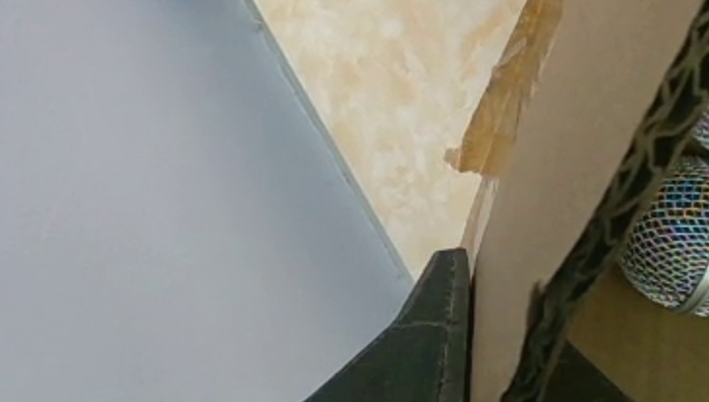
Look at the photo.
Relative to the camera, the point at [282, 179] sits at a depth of 59.8cm.
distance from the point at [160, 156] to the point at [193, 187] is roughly 2.8cm
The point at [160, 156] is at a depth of 55.0cm.
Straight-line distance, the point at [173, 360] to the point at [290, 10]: 22.6cm.
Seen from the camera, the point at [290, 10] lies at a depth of 54.7cm.
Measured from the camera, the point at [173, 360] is 48.9cm away.
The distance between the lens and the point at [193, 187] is 55.3cm.
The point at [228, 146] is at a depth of 58.7cm.
